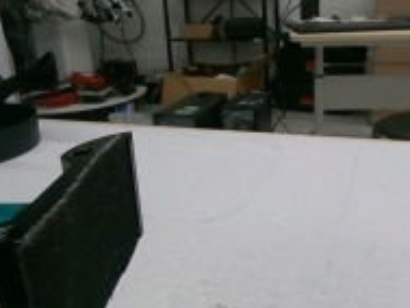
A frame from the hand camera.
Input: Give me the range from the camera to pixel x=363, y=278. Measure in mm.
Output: 249 millimetres
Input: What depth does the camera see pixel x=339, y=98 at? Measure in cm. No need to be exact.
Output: 185 centimetres
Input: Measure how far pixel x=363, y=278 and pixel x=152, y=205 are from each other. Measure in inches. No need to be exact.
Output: 7 inches
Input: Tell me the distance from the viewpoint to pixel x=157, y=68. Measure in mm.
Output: 3586 millimetres
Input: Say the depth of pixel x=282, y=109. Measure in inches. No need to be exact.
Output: 115 inches
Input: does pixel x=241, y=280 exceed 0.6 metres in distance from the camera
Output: nope
